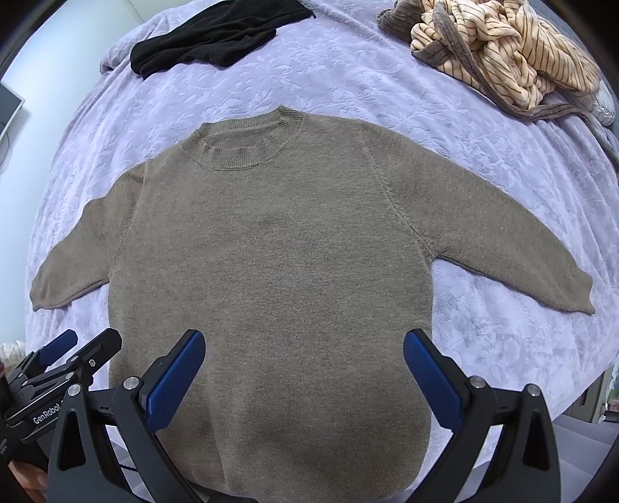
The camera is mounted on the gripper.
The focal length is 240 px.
foreground pick, the spot at (x=441, y=374) vs the spot at (x=171, y=435): spot at (x=441, y=374)
the spot at (x=154, y=347) to the spot at (x=282, y=375) dist (mm): 164
depth reading for the spot at (x=363, y=150) (mm): 270
